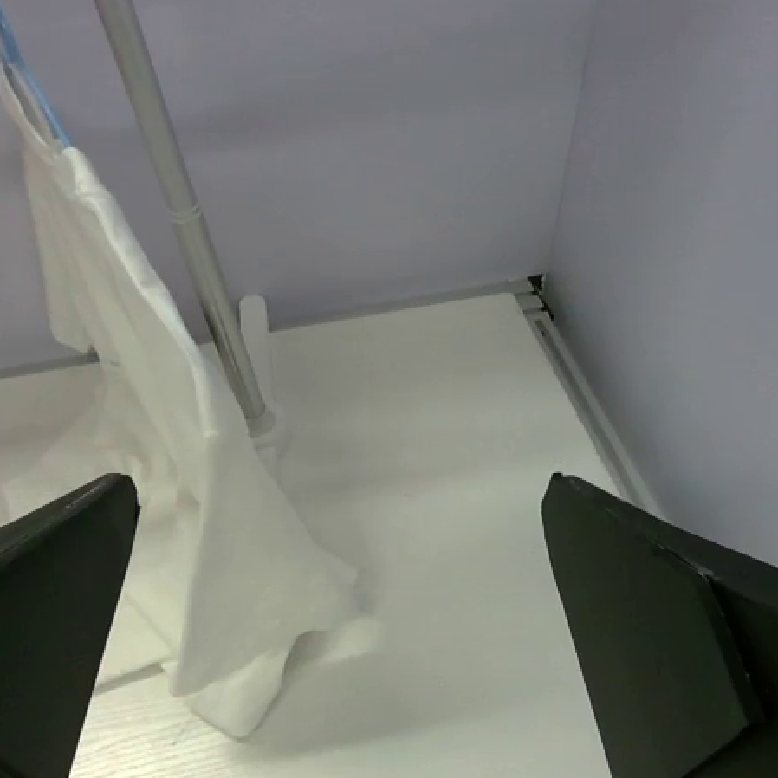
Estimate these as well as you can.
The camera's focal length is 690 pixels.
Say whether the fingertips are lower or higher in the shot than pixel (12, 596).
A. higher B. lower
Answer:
A
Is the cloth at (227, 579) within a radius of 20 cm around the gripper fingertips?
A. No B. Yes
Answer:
A
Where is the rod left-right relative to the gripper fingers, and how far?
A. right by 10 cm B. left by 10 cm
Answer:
B
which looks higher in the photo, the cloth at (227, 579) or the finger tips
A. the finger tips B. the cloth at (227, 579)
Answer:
A
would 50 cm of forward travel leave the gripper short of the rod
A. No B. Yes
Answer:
A
